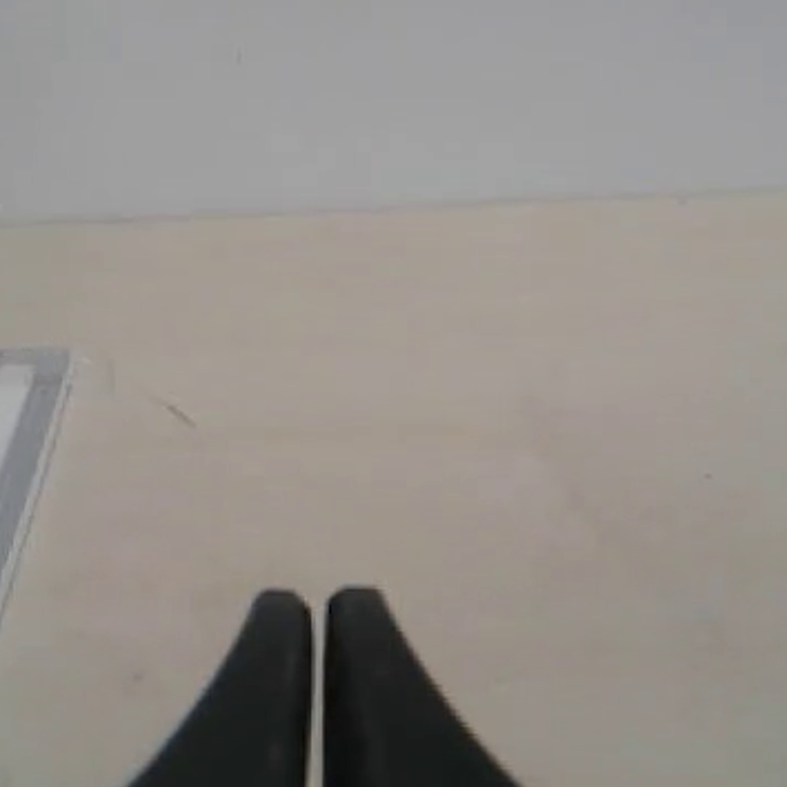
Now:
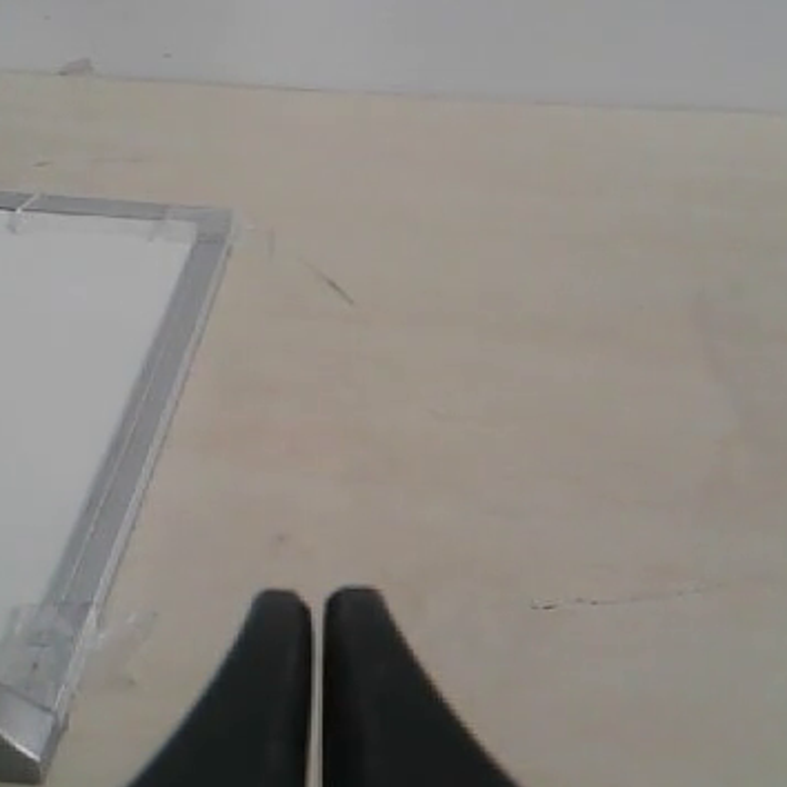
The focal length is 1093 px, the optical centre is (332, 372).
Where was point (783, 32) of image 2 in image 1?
[573, 127]
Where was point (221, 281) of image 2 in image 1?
[60, 421]
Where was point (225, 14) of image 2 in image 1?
[48, 157]
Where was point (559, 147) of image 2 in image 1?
[383, 252]
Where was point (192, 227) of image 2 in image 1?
[28, 370]
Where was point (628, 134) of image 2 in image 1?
[446, 233]
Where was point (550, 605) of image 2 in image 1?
hidden
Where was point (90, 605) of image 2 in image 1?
out of view
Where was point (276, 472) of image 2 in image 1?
[125, 609]
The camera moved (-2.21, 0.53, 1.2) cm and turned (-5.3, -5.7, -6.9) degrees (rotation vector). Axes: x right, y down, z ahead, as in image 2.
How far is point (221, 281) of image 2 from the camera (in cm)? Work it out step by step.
Same point in image 1: (60, 421)
Lens distortion: small
Corrected for the turn = (60, 421) rotated by (5.3, 5.7, 6.9) degrees = (175, 294)
Shift in x = 175 − 221 = -46 px
Pixels from centre = 175 − 332 = -157 px
Depth = (focal length × move right − pixels from centre × move ahead) ÷ shift = (1093 × (-2.21) − (-157) × 1.2) ÷ (-46) = (-2415.53 − (-188.4)) ÷ (-46) = -2227.13 ÷ (-46) = 48.4 cm
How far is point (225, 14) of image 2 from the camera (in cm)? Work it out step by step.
Same point in image 1: (48, 157)
Lens distortion: small
Corrected for the turn = (48, 157) rotated by (5.3, 5.7, 6.9) degrees = (190, 29)
Shift in x = 190 − 225 = -35 px
Pixels from centre = 190 − 332 = -142 px
Depth = (focal length × move right − pixels from centre × move ahead) ÷ shift = (1093 × (-2.21) − (-142) × 1.2) ÷ (-35) = (-2415.53 − (-170.4)) ÷ (-35) = -2245.13 ÷ (-35) = 64.1 cm
